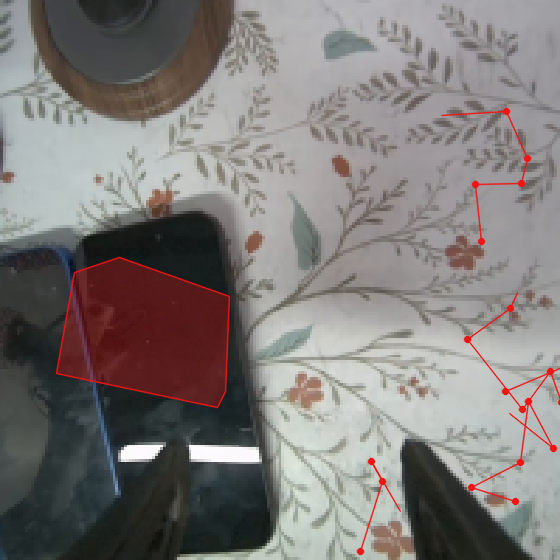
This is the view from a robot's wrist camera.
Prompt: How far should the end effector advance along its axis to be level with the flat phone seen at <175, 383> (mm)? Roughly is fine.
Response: 51 millimeters.

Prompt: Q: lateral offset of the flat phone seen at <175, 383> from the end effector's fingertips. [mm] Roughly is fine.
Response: 53 millimeters to the left.

